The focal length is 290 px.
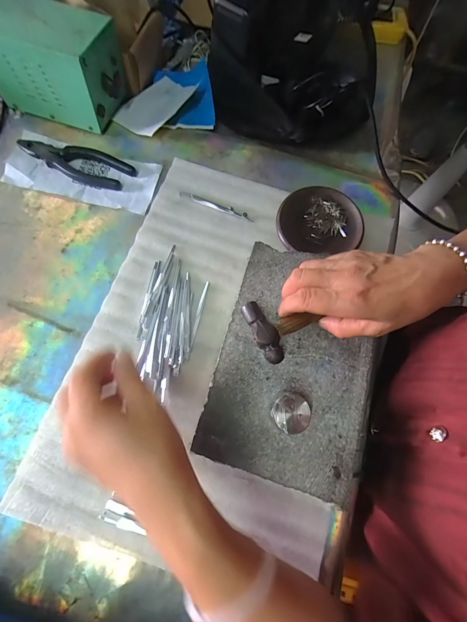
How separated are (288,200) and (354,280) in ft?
0.657

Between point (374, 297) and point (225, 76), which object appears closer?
point (374, 297)

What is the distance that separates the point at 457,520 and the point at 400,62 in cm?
82.6

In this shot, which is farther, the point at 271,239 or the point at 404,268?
the point at 271,239

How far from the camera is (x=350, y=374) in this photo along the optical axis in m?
0.297

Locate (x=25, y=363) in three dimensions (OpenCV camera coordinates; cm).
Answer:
(-24.0, 6.0, 33.9)

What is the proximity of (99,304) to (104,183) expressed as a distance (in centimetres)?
17.8

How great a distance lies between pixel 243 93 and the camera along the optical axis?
16.93 inches

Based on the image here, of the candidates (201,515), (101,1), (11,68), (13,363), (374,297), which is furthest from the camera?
(101,1)

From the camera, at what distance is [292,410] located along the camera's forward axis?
0.265 metres

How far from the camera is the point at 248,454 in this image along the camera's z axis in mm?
270

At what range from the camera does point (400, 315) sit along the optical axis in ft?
0.818

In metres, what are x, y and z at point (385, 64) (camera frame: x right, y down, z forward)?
(0.314, -0.511, 0.609)

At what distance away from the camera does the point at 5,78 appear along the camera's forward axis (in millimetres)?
399

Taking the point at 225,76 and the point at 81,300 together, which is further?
the point at 225,76

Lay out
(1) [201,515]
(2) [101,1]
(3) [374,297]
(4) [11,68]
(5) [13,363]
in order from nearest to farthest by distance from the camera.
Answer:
(1) [201,515] < (3) [374,297] < (5) [13,363] < (4) [11,68] < (2) [101,1]

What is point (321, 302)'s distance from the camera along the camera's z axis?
0.825 feet

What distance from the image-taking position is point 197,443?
0.885 ft

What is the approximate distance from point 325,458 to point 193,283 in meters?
0.244

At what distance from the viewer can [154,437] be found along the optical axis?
0.624ft

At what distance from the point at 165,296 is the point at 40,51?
1.079 ft

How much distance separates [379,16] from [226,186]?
1.438 feet

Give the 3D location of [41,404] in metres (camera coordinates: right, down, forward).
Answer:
(-0.215, 0.104, 0.328)
